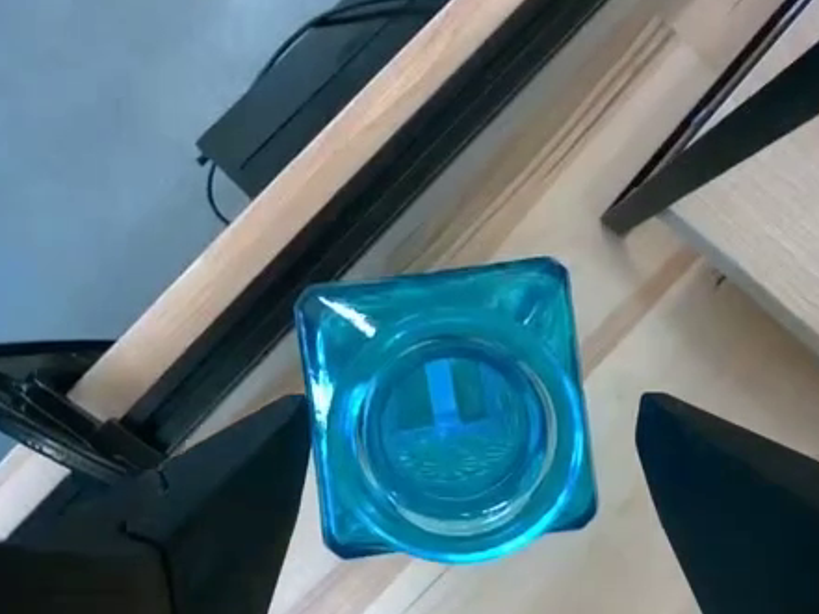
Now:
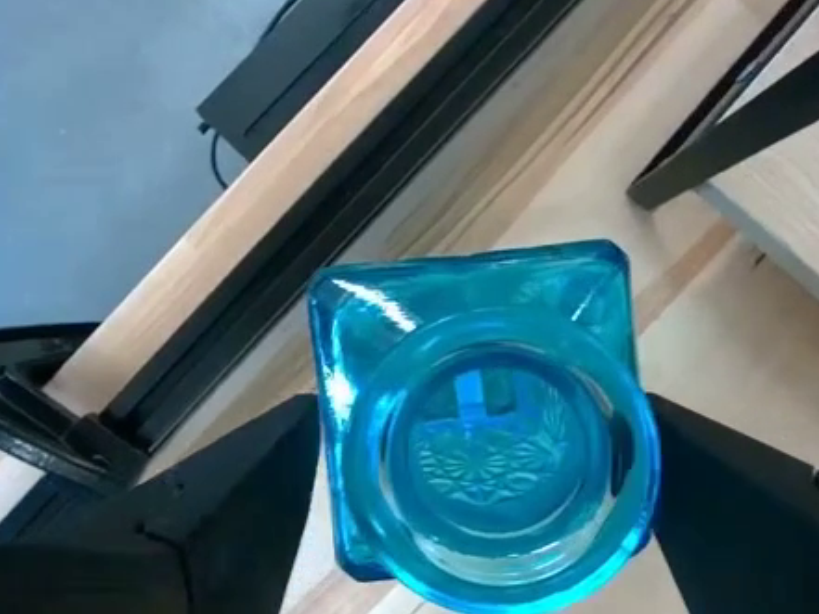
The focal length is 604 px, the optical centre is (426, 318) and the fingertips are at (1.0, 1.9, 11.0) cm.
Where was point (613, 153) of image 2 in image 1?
[587, 187]
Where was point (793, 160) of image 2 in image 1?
[740, 191]
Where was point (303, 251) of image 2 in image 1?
[310, 271]
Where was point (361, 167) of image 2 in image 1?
[362, 198]
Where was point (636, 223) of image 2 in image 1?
[608, 248]
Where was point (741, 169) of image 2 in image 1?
[698, 198]
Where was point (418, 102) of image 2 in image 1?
[413, 140]
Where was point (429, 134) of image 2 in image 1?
[423, 169]
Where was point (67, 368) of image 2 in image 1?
[88, 377]
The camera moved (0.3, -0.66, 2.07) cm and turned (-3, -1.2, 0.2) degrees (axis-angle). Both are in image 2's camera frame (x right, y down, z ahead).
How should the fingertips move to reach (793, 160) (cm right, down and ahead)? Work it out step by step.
Match in image 1: (740, 191)
Lens distortion: small
With the camera's turn undone = (740, 191) rotated by (3, 1.2, -0.2) degrees = (760, 155)
Parallax in x = 760 - 793 = -33 px
Pixels from centre = 760 - 426 = 334 px
Depth = (focal length * move right - pixels from centre * move ahead) / parallax = (604 * 0.3 - 334 * 2.07) / (-33) = (181.2 - 691.38) / (-33) = -510.18 / (-33) = 15.5 cm
Right of the camera = (x - centre x) * depth / focal length = (793 - 426) * 15.5 / 604 = 9.4 cm
Down from the camera = (y - centre y) * depth / focal length = (160 - 318) * 15.5 / 604 = -4.1 cm
From the fingertips = (right, down, depth) - fingertips = (9.4, -4.1, 15.5) - (1.0, 1.9, 11.0) = (8.4, -6.0, 4.5) cm
Between the fingers? no
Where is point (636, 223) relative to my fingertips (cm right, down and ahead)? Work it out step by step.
Match in image 1: (608, 248)
Lens distortion: small, but the shift is too small to rely on once the turn is undone
Depth by eye: about 21.1 cm
Right of the camera = (x - centre x) * depth / focal length = (636 - 426) * 21.1 / 604 = 7.3 cm
Down from the camera = (y - centre y) * depth / focal length = (223 - 318) * 21.1 / 604 = -3.3 cm
From the fingertips = (right, down, depth) - fingertips = (7.3, -3.3, 21.1) - (1.0, 1.9, 11.0) = (6.3, -5.2, 10.1) cm
Between the fingers? no
